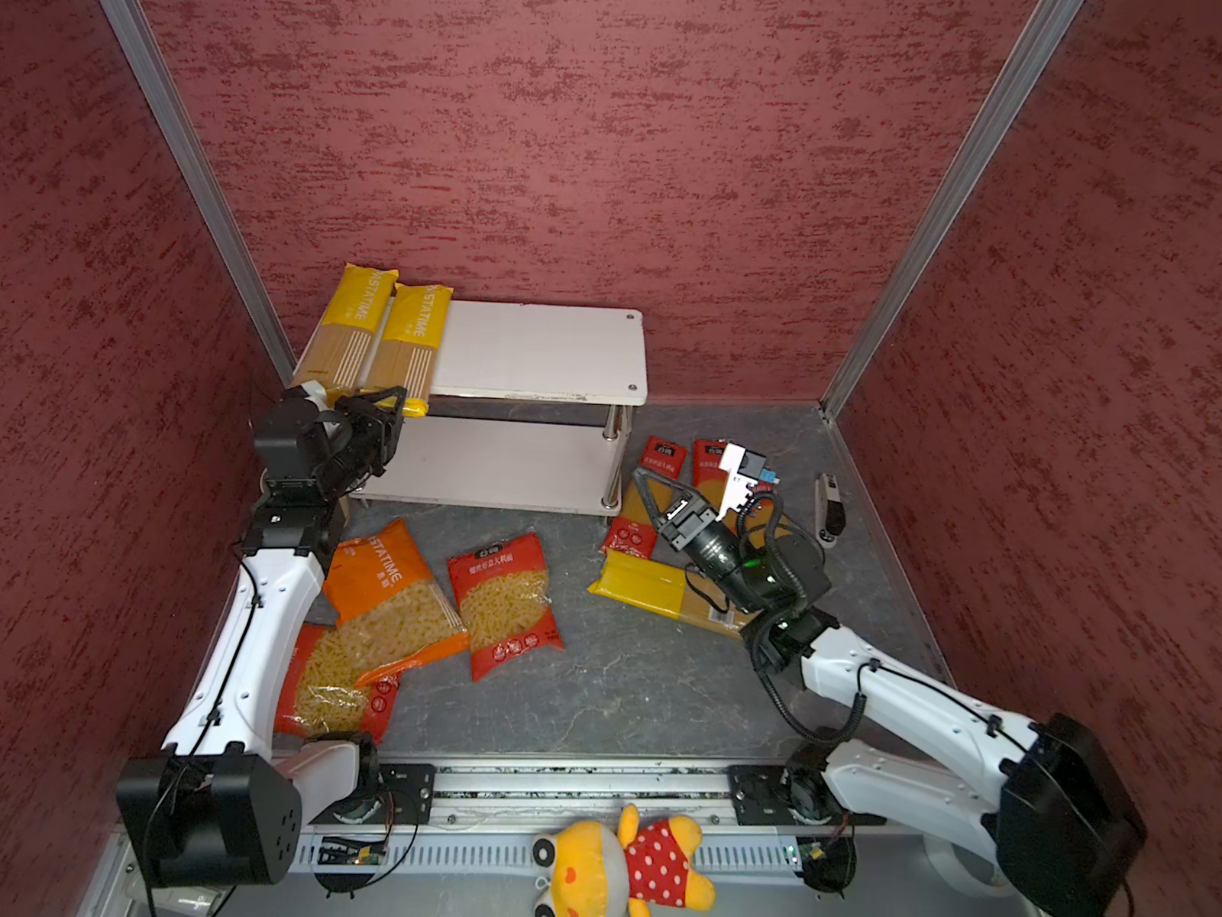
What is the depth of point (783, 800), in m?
0.747
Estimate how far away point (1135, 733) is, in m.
0.630
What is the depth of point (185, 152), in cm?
83.8
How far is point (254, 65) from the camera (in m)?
0.768
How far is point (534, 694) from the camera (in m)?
0.845
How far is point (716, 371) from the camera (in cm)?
120.2
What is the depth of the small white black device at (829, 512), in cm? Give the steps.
True size ≈ 14.6 cm
Edges: (829, 474), (829, 549)
Apparent size = 549 − 474 = 75 px
Focal length ≈ 550 px
Distance = focal length × true size ÷ apparent size = 550 × 14.6 ÷ 75 = 107.1 cm
